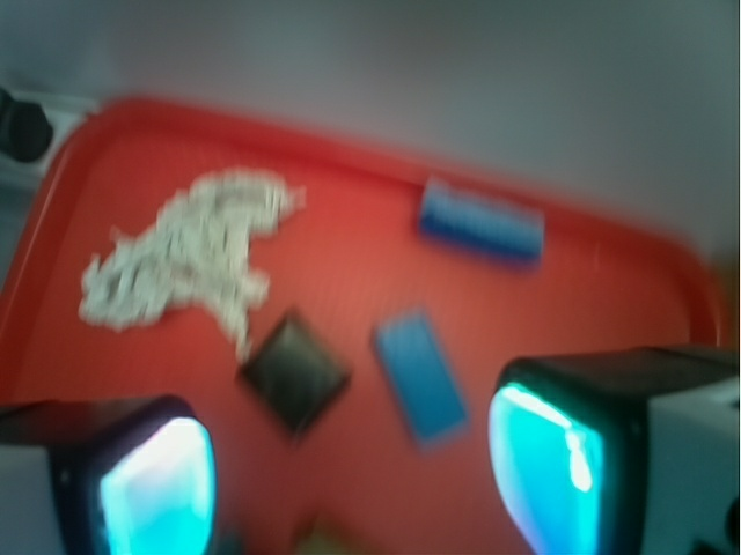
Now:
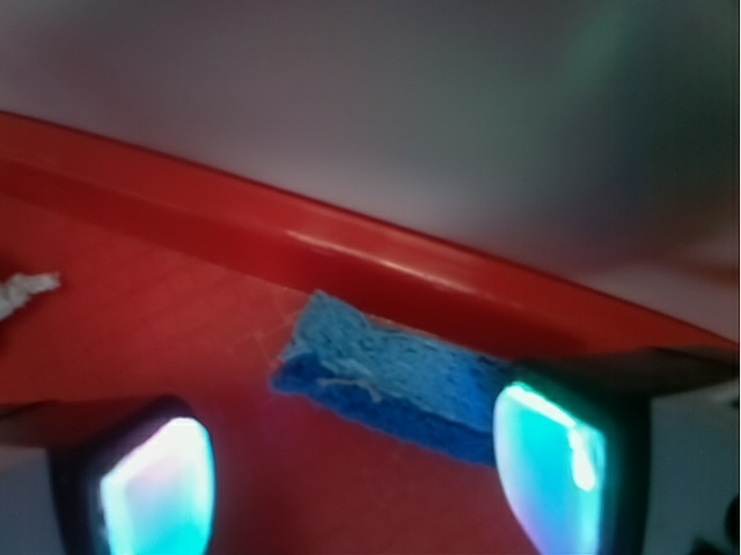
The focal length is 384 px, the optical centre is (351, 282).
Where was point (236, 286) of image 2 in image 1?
[384, 200]
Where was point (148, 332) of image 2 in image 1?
[348, 221]
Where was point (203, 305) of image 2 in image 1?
[371, 209]
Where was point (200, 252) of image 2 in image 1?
[368, 186]
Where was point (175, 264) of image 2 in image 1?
[356, 192]
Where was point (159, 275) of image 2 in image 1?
[349, 197]
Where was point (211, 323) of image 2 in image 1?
[375, 216]
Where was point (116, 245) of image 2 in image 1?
[328, 185]
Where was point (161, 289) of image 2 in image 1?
[351, 203]
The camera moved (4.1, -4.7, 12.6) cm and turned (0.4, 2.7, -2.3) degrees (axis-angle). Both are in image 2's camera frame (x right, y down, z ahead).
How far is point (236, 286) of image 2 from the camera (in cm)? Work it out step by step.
Same point in image 1: (384, 200)
Lens distortion: small
Without the rotation = (384, 200) rotated by (-0.4, -2.7, 2.3) degrees = (369, 204)
Parallax in x = 369 − 236 = 133 px
Pixels from centre = 369 − 351 = 18 px
Depth = (focal length × move right − pixels from centre × move ahead) / parallax = (384 × 4.1 − 18 × 12.6) / 133 = (1574.4 − 226.8) / 133 = 1347.6 / 133 = 10.1 cm
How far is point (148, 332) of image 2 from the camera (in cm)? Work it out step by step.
Same point in image 1: (348, 221)
Lens distortion: small
Without the rotation = (348, 221) rotated by (-0.4, -2.7, 2.3) degrees = (332, 223)
Parallax in x = 332 − 148 = 184 px
Pixels from centre = 332 − 351 = -19 px
Depth = (focal length × move right − pixels from centre × move ahead) / parallax = (384 × 4.1 − (-19) × 12.6) / 184 = (1574.4 − (-239.4)) / 184 = 1813.8 / 184 = 9.9 cm
